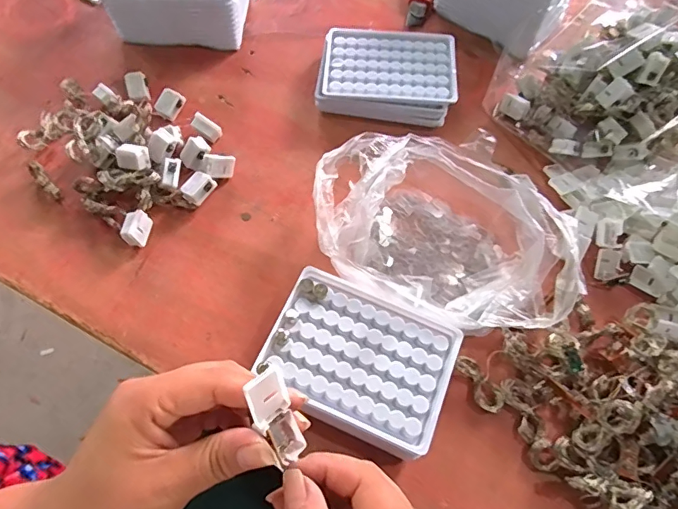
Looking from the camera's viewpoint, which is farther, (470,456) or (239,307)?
(239,307)

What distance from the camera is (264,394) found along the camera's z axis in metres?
0.222

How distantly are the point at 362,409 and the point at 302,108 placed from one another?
11.94 inches

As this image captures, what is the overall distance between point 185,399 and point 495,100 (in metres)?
0.434

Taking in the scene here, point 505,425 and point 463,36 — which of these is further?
point 463,36

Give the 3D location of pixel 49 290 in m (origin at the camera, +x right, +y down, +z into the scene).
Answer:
(-0.231, 0.029, 0.378)

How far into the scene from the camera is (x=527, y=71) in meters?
0.501

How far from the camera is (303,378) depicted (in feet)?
1.086

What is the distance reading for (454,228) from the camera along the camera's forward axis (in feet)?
1.406

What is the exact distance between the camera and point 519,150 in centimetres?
47.9

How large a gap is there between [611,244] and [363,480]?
12.68 inches

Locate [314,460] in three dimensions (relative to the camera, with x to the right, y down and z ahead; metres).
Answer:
(-0.012, 0.103, 0.237)

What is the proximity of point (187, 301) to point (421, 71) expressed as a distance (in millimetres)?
315

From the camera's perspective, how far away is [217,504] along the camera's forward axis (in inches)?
14.73

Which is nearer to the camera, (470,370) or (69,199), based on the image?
(470,370)

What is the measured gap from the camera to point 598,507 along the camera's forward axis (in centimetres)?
33.5

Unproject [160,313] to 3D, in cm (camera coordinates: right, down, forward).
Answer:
(-14.2, 4.6, 37.6)

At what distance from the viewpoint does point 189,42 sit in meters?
0.507

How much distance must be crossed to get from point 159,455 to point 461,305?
0.247 meters

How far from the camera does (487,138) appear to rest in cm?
39.7

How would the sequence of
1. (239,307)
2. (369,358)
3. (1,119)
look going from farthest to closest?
(1,119)
(239,307)
(369,358)

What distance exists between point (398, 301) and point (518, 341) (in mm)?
100

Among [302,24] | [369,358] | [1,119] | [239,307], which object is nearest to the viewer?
[369,358]
